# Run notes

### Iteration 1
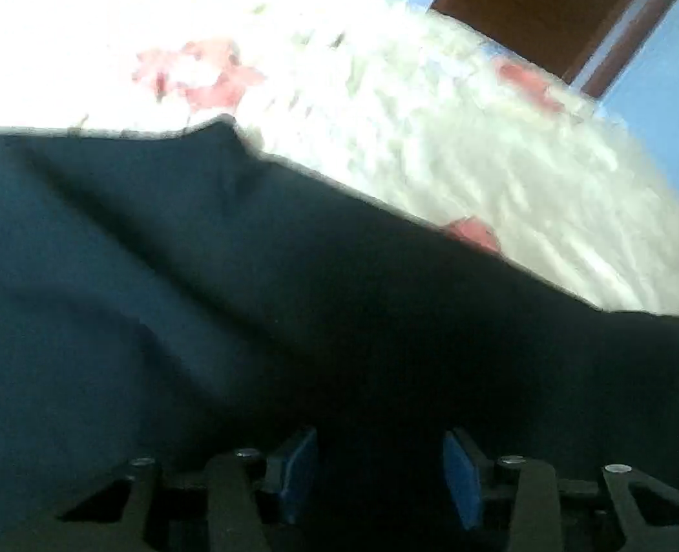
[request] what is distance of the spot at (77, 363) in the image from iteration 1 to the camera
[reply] 139 mm
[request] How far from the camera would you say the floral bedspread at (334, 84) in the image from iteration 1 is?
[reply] 342 mm

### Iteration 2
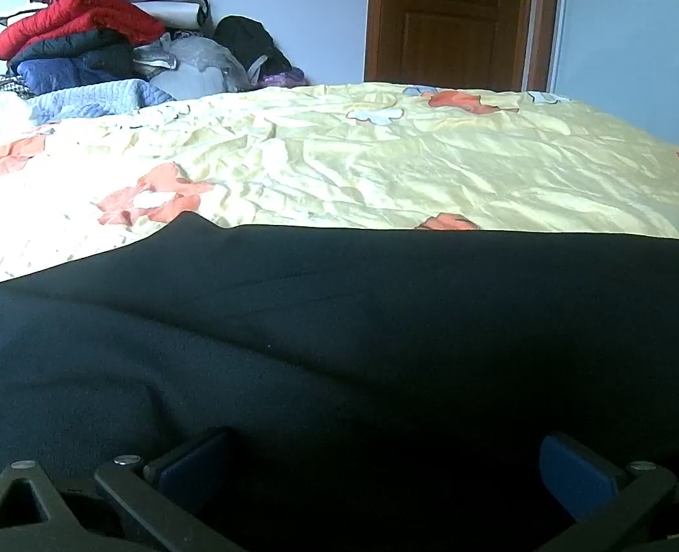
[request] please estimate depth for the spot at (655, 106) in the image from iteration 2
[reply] 884 mm

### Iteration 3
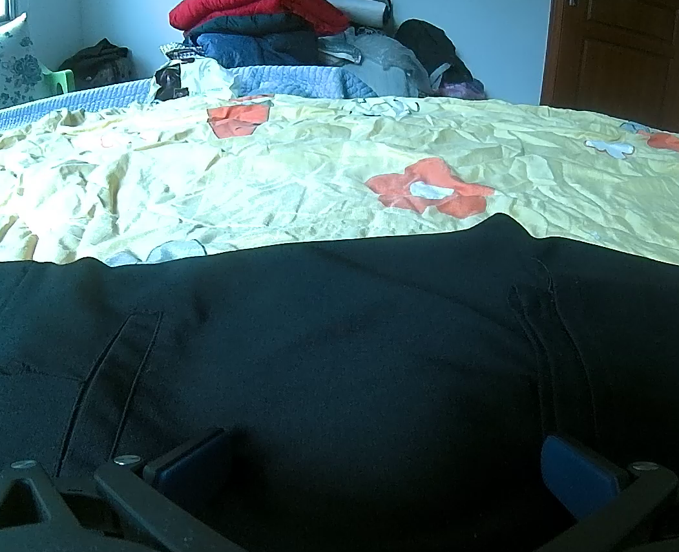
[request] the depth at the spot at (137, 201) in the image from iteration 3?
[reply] 354 mm
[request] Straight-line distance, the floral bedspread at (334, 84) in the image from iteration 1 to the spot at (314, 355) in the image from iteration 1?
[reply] 241 mm
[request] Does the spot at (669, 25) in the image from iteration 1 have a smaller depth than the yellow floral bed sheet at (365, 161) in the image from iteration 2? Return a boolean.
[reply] false
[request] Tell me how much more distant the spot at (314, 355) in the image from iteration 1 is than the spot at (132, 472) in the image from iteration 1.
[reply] 85 mm
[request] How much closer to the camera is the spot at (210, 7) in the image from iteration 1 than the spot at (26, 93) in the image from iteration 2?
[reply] 1000 mm
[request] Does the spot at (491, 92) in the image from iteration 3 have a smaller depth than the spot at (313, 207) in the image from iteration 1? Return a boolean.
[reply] false
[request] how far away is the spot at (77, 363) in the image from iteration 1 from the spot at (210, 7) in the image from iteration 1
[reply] 353 mm
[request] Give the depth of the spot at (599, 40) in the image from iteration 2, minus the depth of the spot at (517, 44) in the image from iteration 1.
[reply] -1095 mm
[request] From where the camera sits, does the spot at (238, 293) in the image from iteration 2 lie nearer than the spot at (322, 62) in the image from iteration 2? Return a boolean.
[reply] true
